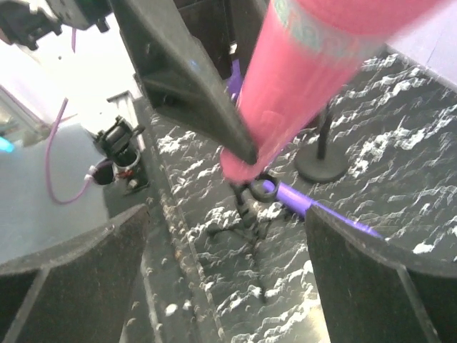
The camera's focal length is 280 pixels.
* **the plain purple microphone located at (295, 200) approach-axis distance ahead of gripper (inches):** 9
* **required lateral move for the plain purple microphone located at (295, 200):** right
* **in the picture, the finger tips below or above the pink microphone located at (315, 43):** below
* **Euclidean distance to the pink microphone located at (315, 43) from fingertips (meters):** 0.10
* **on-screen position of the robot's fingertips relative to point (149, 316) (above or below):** above
